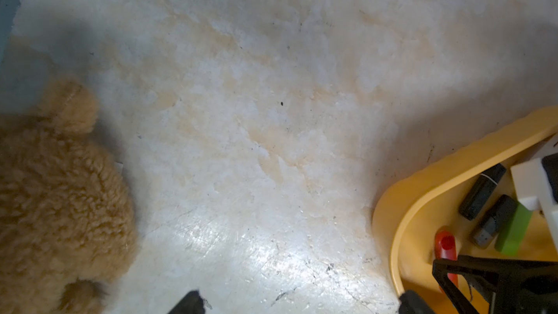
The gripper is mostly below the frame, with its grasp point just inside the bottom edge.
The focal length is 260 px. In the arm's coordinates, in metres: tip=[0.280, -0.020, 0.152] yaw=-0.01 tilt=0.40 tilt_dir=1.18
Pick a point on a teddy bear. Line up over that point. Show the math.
Teddy bear: at (24, 203)
Going straight down, the gripper lands at: (284, 198)
Offset right in the image: about -0.138 m
Offset up in the image: about 0.024 m
Image right, in the arm's axes = (cos(yaw), sin(yaw)) = (cos(-0.01), sin(-0.01)) = (1.000, -0.010)
Image up, in the arm's axes = (-sin(yaw), cos(yaw)) = (0.010, 1.000)
Move = offset right * image right + offset up * image up = -0.138 * (1.000, -0.010) + 0.024 * (0.010, 1.000) = (-0.138, 0.025) m
Target = tip + move = (0.280, -0.020) + (-0.138, 0.025) = (0.142, 0.005) m
Distance to move = sqrt((-0.138)^2 + 0.025^2) = 0.140 m
Already lined up (within 0.02 m)? 0.140 >= 0.02, so no
